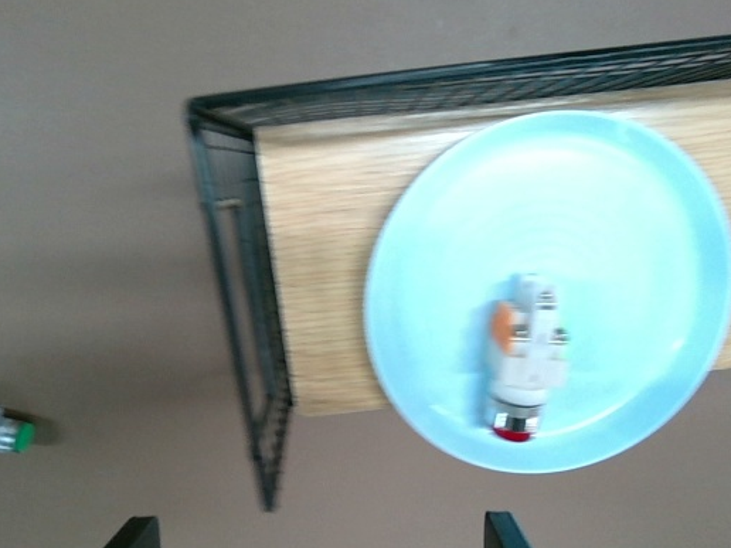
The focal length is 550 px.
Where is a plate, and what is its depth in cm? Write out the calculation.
Position in the image: (587, 200)
Edge pixels: (550, 112), (550, 472)
Apparent size = 472 − 112 = 360 px
Physical size ≈ 18.2 cm
Depth = focal length × physical size / apparent size = 550 × 18.2 / 360 = 27.8 cm
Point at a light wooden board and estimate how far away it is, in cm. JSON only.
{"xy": [335, 177], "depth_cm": 26.7}
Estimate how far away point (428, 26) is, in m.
0.396
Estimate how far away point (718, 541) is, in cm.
53.6
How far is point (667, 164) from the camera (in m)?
0.262
